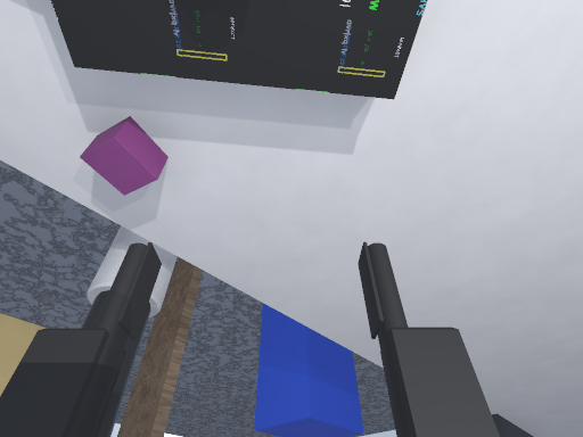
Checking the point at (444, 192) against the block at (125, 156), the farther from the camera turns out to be the point at (444, 192).
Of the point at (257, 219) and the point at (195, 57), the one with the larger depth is the point at (257, 219).
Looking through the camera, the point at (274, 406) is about 123.8 cm away.
